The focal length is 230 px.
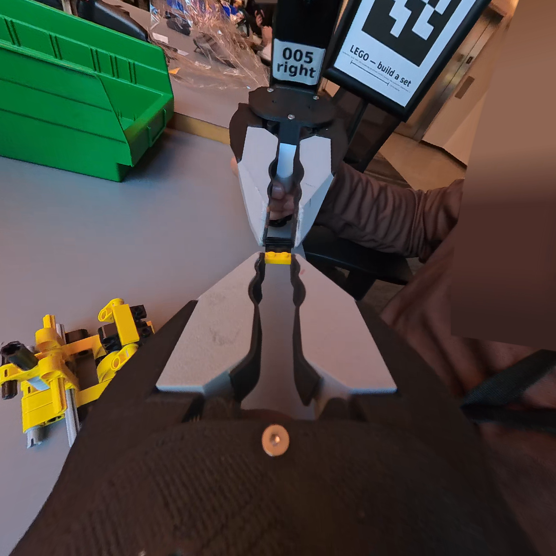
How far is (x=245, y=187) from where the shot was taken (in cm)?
15.7

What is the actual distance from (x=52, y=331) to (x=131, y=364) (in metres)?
0.09

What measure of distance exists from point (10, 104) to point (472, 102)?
599.3cm

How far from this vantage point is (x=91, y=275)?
185mm

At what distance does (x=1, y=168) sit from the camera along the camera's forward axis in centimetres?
23.0

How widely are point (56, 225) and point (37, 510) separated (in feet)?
0.66

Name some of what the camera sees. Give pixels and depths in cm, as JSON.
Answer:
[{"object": "yellow plate", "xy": [278, 257], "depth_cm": 14.0}]

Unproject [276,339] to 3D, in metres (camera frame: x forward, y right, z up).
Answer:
(0.197, -0.001, -0.052)

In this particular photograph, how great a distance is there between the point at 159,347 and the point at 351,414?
0.06 m

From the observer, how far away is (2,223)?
0.627ft

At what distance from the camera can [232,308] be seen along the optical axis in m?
0.09

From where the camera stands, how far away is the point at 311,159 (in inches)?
6.69

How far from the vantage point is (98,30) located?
30.7 cm

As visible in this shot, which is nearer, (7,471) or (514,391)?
(7,471)

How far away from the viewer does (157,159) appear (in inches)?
12.87

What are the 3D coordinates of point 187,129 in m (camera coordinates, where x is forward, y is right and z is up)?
(0.410, -0.159, 0.262)

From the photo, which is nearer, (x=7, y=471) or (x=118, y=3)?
(x=7, y=471)
